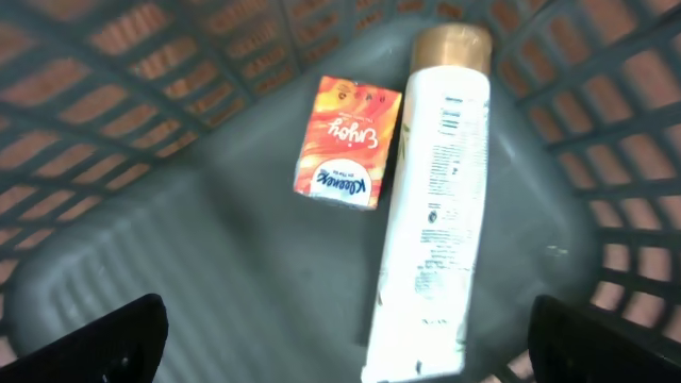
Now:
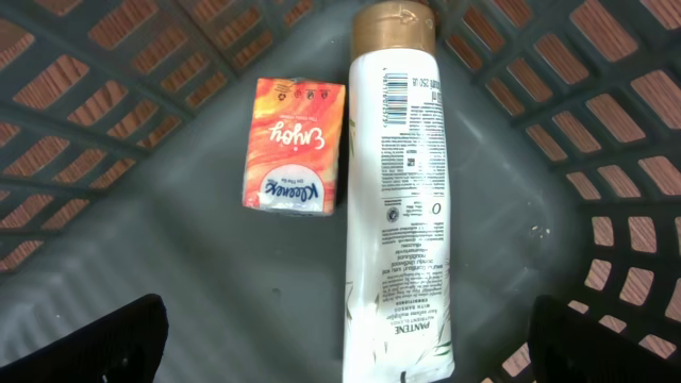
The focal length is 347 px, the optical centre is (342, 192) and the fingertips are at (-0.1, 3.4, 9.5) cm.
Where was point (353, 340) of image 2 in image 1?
[381, 326]
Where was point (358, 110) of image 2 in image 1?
[413, 118]
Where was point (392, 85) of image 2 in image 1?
[448, 100]
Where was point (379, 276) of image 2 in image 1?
[413, 271]
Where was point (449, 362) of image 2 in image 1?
[462, 358]
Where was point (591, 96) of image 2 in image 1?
[628, 135]
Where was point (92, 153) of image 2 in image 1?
[170, 124]
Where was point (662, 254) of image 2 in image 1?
[673, 283]
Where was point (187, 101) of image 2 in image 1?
[256, 88]
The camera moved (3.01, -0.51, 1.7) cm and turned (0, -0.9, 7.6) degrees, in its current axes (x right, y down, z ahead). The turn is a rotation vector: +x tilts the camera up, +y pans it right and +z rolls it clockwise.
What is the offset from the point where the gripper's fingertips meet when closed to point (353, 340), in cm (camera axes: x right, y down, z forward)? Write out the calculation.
Match in image 1: (381, 326)
Lens distortion: small
With the camera's turn undone = (381, 326) rotated by (0, 0.9, -7.6) degrees = (404, 320)
Shift in x = 404 - 353 = 51 px
Pixels from centre = 404 - 342 = 62 px
Depth = (focal length * move right - pixels from centre * move ahead) / shift = (347 * 3.01 - 62 * 1.7) / 51 = (1044.47 - 105.4) / 51 = 939.07 / 51 = 18.4 cm
Right of the camera = (x - centre x) * depth / focal length = (353 - 342) * 18.4 / 347 = 0.6 cm
Down from the camera = (y - centre y) * depth / focal length = (340 - 192) * 18.4 / 347 = 7.8 cm
Offset = (right, down, depth) - fingertips = (0.6, 7.8, 18.4) - (-0.1, 3.4, 9.5) = (0.7, 4.4, 8.9) cm
Between the fingers? no
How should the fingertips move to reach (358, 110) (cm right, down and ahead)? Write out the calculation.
Match in image 1: (413, 118)
Lens distortion: small
With the camera's turn undone = (413, 118) rotated by (0, 0.9, -7.6) degrees = (408, 109)
Shift in x = 408 - 358 = 50 px
Pixels from centre = 408 - 342 = 66 px
Depth = (focal length * move right - pixels from centre * move ahead) / shift = (347 * 3.01 - 66 * 1.7) / 50 = (1044.47 - 112.2) / 50 = 932.27 / 50 = 18.6 cm
Right of the camera = (x - centre x) * depth / focal length = (358 - 342) * 18.6 / 347 = 0.9 cm
Down from the camera = (y - centre y) * depth / focal length = (110 - 192) * 18.6 / 347 = -4.4 cm
Offset = (right, down, depth) - fingertips = (0.9, -4.4, 18.6) - (-0.1, 3.4, 9.5) = (1.0, -7.8, 9.1) cm
Between the fingers? no
